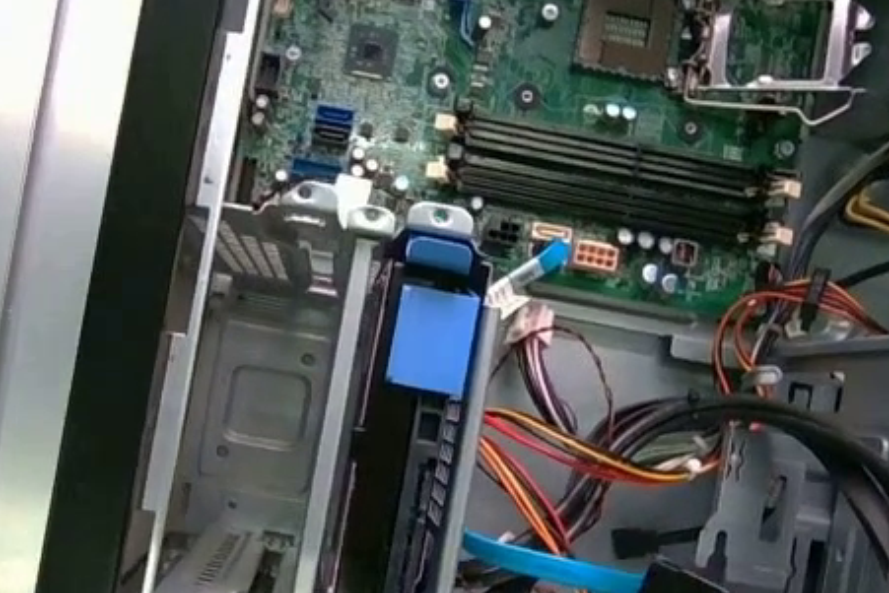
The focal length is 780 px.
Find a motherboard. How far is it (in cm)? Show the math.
Position in the image: (485, 56)
Opposite edges: (265, 36), (803, 113)
Size in pixels = √((803 − 265)² + (113 − 36)²) = 543 px
Actual size ≈ 23.4 cm
Distance from the camera = focal length × actual size ÷ size in pixels = 780 × 23.4 ÷ 543 = 33.6 cm
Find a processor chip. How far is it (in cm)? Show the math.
Position in the image: (629, 22)
Opposite edges: (583, 22), (670, 39)
Size in pixels = √((670 − 583)² + (39 − 22)²) = 89 px
Actual size ≈ 4.0 cm
Distance from the camera = focal length × actual size ÷ size in pixels = 780 × 4.0 ÷ 89 = 35.1 cm
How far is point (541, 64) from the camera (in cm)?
34.5
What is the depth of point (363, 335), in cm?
20.8
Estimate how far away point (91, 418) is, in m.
0.186
